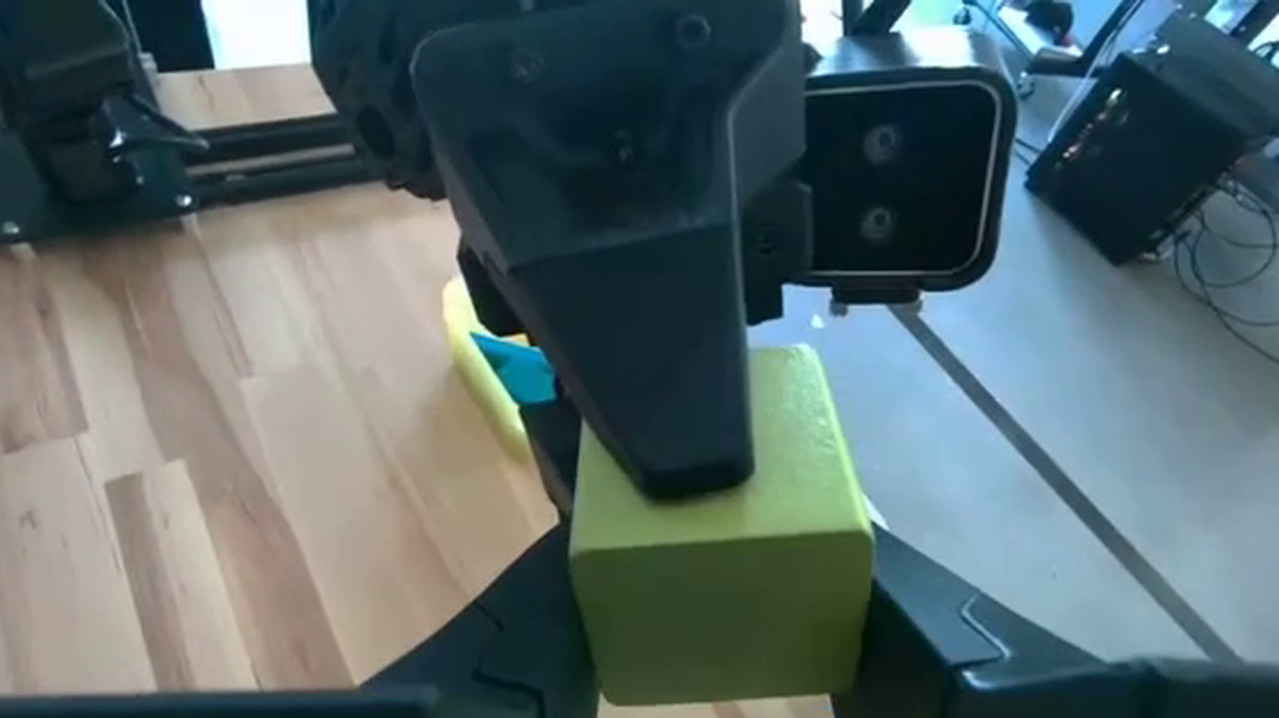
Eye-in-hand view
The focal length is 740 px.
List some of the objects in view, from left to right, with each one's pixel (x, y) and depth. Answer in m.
blue object: [525, 372]; 0.525 m
black box: [1154, 135]; 2.309 m

